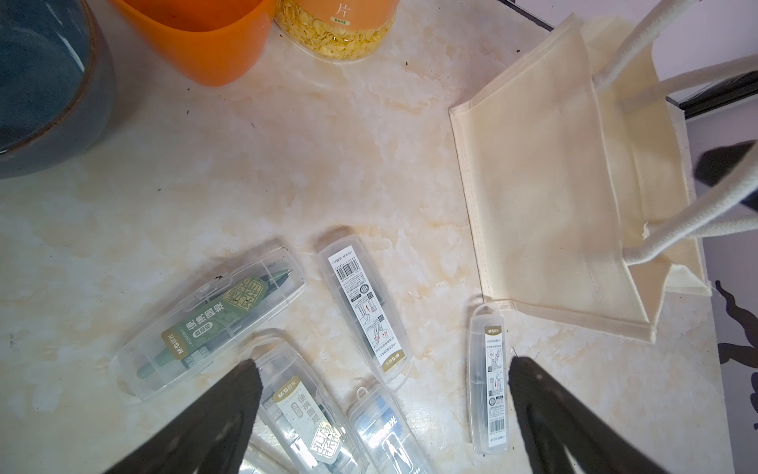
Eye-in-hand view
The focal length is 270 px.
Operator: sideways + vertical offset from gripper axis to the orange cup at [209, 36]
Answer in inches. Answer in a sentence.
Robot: To line the gripper up with the orange cup at [209, 36] in its own frame, it should move 4.4 in to the left and 4.5 in up.
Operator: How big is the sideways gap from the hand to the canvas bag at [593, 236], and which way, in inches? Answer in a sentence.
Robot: For the fingers to line up with the canvas bag at [593, 236], the hand should shift 6.3 in to the right.
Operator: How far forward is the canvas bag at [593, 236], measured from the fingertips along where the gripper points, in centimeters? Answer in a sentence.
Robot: Projected onto the approach axis, the distance from the fingertips to the canvas bag at [593, 236] comes to 11.2 cm.
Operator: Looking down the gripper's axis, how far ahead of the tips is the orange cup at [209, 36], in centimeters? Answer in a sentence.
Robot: The gripper's remaining advance to be level with the orange cup at [209, 36] is 14.5 cm.
